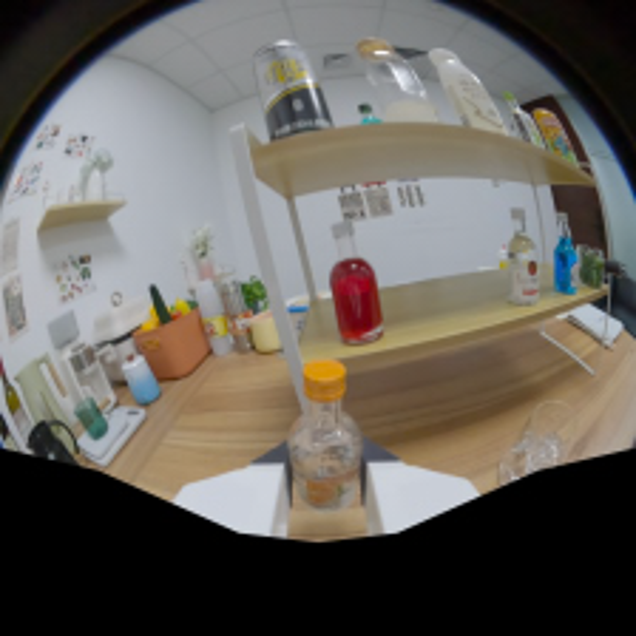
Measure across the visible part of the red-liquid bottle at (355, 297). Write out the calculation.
Real size ≈ 9.5 cm
Opposite edges: (343, 223), (362, 340)
Apparent size = √((362 - 343)² + (340 - 223)²) = 119 px
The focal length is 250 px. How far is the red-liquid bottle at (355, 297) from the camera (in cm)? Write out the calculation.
Depth = focal length · real size / apparent size = 250 · 9.5 / 119 = 20.0 cm
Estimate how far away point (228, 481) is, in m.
0.078
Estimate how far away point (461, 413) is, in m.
0.283
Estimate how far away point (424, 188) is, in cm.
172.7
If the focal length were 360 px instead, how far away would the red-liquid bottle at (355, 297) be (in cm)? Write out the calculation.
Depth = focal length · real size / apparent size = 360 · 9.5 / 119 = 28.7 cm
